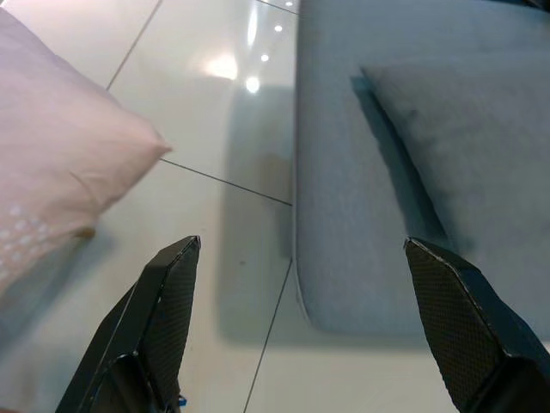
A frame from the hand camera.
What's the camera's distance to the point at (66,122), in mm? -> 337 millimeters
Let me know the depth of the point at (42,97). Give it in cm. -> 33.5 centimeters
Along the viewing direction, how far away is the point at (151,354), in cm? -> 7.2 centimeters
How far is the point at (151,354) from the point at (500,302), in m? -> 0.076 meters
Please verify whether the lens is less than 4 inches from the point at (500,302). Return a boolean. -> True
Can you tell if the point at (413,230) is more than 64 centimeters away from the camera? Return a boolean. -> False
